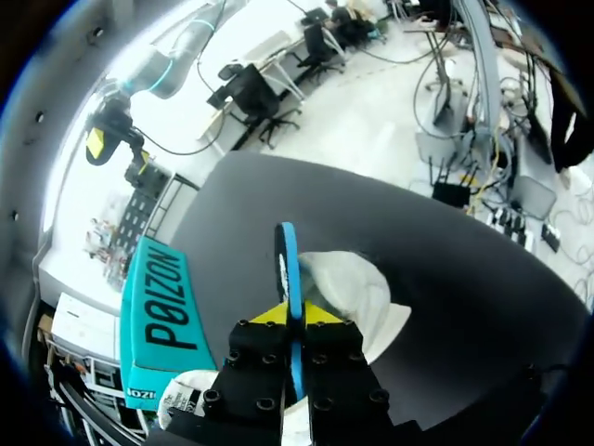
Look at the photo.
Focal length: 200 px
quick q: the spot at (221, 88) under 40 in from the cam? no
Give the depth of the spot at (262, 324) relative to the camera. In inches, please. That's 3.5 in.
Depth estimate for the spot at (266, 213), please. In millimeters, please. Maybe 362 mm.
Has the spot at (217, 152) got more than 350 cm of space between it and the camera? no
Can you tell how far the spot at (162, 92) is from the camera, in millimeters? Somewhere near 310 mm.
